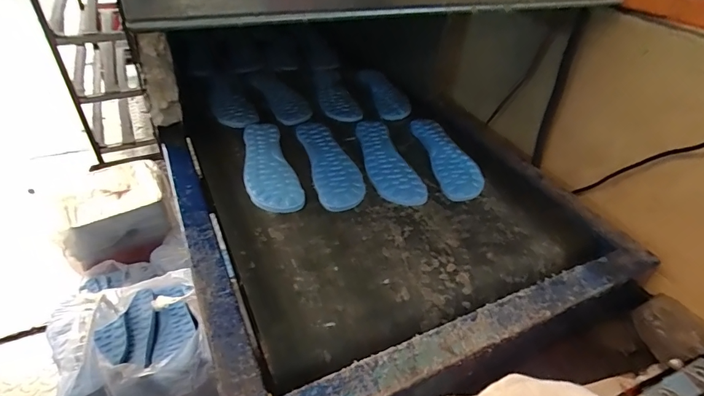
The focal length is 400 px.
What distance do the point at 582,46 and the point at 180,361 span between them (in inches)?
32.44

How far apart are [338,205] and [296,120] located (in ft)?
0.88

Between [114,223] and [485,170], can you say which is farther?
[114,223]

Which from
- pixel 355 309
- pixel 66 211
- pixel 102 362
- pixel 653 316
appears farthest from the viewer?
pixel 66 211

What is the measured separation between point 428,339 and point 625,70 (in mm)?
474

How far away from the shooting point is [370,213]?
60.8cm

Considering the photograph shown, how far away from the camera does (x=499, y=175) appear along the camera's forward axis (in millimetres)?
793

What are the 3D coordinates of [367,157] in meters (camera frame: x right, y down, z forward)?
(0.027, -0.071, 0.707)

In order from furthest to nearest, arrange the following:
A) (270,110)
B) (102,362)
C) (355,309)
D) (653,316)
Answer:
(270,110) → (102,362) → (653,316) → (355,309)

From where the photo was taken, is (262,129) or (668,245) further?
(262,129)

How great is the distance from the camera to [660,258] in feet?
1.89

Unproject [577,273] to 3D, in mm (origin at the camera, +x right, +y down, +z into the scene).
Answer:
(298, 99, 528)

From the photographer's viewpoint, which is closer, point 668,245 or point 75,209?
point 668,245

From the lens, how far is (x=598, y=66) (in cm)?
60.5

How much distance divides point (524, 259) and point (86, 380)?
2.350 feet

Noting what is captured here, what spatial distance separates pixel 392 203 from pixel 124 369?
0.51 metres

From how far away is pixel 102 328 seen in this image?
2.387 feet

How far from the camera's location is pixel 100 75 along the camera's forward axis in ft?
6.85

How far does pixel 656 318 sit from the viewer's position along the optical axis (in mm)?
536

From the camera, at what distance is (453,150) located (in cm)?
74.0

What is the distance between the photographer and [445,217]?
61.1cm

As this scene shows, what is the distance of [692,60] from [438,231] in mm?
378

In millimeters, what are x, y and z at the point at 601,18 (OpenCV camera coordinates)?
(361, -259, 578)
